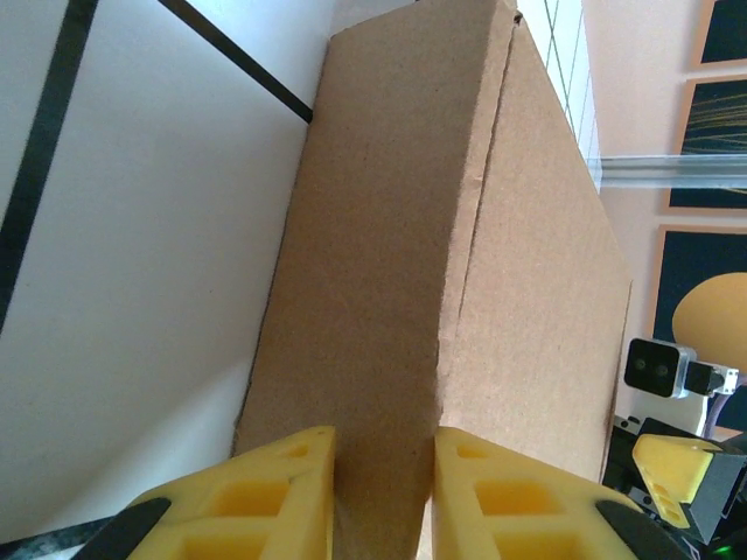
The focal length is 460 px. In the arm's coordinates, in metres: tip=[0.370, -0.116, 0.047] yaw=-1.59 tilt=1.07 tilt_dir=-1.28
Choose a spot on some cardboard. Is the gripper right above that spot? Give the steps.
Cardboard: at (452, 285)
Where the gripper would land: (378, 450)
Offset right in the picture ≈ 0.012 m
Offset up in the picture ≈ 0.033 m
Picture right, in the arm's axes = (cos(yaw), sin(yaw)) = (cos(-1.59), sin(-1.59)) = (-0.019, -1.000)
Picture up, in the arm's axes = (-sin(yaw), cos(yaw)) = (1.000, -0.019)
Move = offset right × picture right + offset up × picture up = 0.012 × (-0.019, -1.000) + 0.033 × (1.000, -0.019) = (0.033, -0.013) m
Goal = tip + move = (0.370, -0.116) + (0.033, -0.013) = (0.403, -0.129) m
Length of the move = √(0.033² + (-0.013)²) = 0.035 m
Lined up (within 0.02 m)? 0.035 ≥ 0.02, so no
